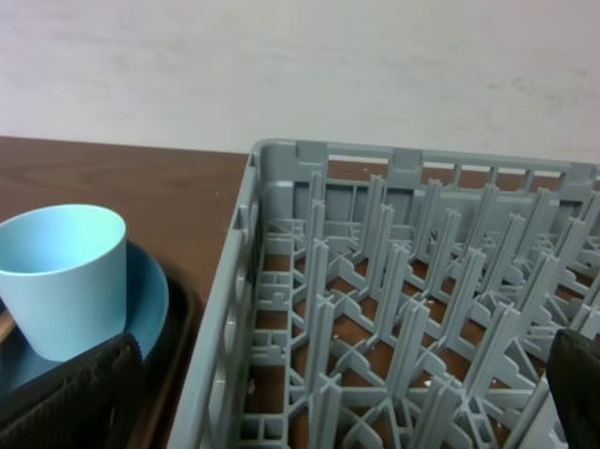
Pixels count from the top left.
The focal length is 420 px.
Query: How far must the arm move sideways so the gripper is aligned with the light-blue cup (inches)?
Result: left: 7.5 inches
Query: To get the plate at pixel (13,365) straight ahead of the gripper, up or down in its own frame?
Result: down
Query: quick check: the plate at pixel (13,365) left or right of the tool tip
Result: left
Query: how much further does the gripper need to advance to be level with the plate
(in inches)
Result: 5.0 inches
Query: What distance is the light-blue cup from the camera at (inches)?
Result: 10.9 inches
